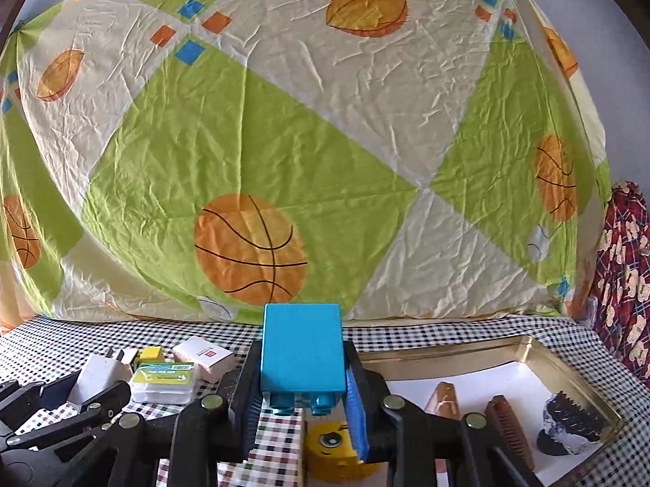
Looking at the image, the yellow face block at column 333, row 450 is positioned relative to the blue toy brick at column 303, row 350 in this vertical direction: down.
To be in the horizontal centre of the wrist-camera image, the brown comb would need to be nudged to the left.
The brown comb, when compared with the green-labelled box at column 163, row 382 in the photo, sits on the right.
